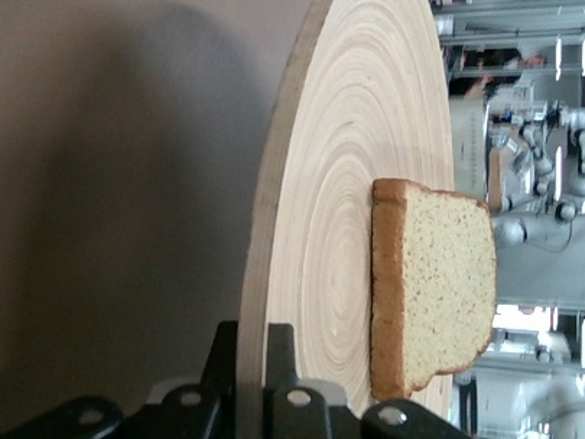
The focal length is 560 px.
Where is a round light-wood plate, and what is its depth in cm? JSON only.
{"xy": [361, 114], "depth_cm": 25.6}
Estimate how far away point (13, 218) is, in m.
0.16
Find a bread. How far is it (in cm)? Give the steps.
Position in the image: (435, 263)
Edge pixels: (432, 376), (434, 191)
Apparent size = sqrt((434 - 432)^2 + (376 - 191)^2) = 185 px
True size: about 9.9 cm
Distance = focal length * true size / apparent size = 560 * 9.9 / 185 = 30.0 cm
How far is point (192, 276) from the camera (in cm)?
27.0
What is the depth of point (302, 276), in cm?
20.7
